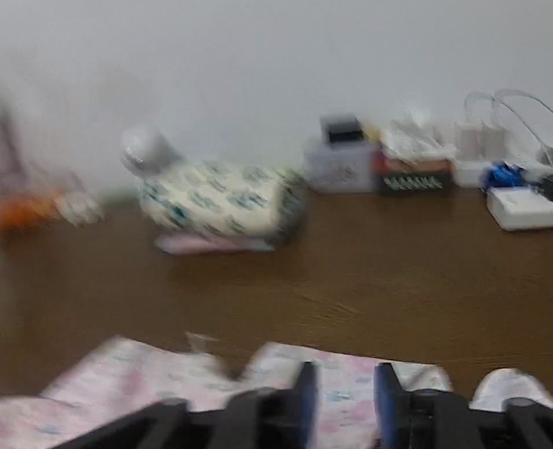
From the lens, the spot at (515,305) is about 0.323 meters away.
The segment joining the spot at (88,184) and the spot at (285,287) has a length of 0.677 meters.
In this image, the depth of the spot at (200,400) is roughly 0.288 meters.
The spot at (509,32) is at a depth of 0.523 meters.
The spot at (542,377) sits 0.247 meters from the camera.
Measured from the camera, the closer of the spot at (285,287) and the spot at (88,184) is the spot at (285,287).
